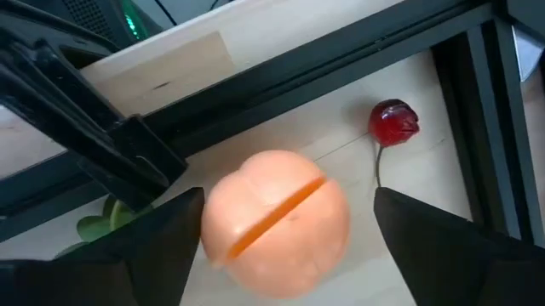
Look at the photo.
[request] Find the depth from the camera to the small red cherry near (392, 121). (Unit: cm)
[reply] approx. 11.8 centimeters
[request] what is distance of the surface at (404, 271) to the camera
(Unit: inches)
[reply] approx. 3.5 inches
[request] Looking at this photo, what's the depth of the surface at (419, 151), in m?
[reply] approx. 0.138 meters
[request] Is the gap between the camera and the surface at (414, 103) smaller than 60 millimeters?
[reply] no
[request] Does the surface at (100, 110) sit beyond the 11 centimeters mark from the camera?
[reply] no
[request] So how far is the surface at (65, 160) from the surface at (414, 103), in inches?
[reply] approx. 5.8 inches
